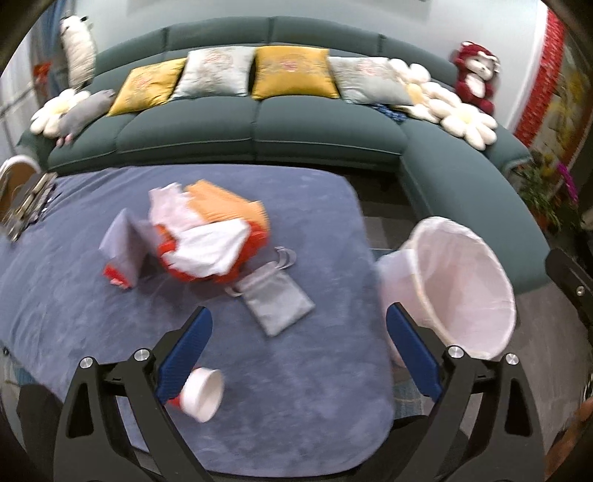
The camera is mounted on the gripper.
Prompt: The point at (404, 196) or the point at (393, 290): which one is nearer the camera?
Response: point at (393, 290)

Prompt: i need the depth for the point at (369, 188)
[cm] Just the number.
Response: 122.7

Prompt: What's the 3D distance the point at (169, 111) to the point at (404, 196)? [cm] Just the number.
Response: 136.2

